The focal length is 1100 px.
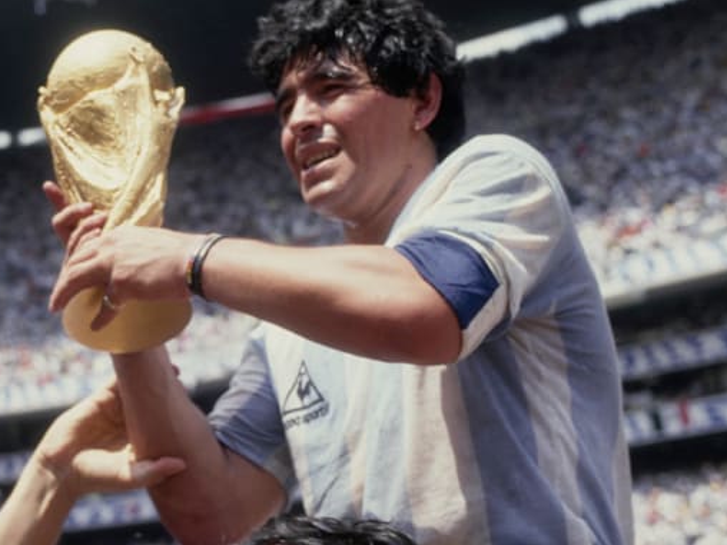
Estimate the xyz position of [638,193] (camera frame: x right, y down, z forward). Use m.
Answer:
(4.75, -1.37, 19.64)

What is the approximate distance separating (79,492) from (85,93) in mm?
884

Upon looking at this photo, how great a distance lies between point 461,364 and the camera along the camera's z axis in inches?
82.3

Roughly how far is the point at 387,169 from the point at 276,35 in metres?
0.39

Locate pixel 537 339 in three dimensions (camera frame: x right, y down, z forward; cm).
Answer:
(33, 13, 212)

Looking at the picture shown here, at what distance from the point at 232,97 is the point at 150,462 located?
24.4m

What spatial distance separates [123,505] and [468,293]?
822 inches

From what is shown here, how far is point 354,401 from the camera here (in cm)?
226

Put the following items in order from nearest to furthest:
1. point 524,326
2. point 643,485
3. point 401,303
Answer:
point 401,303 → point 524,326 → point 643,485

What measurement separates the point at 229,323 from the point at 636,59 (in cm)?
977

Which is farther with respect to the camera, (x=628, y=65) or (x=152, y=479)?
(x=628, y=65)

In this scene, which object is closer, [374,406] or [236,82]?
[374,406]

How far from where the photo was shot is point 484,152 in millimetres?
2080

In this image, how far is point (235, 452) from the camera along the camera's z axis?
2.59 metres

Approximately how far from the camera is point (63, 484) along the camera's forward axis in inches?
93.0

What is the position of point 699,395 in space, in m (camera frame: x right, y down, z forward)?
(5.56, 2.05, 18.97)

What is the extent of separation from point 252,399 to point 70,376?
741 inches

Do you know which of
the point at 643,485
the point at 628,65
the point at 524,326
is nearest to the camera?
the point at 524,326

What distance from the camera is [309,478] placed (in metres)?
2.34

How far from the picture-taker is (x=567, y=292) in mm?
2124

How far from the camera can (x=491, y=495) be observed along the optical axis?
2019mm

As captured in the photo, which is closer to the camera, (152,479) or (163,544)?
(152,479)

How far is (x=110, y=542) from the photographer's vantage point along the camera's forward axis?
22.2 metres
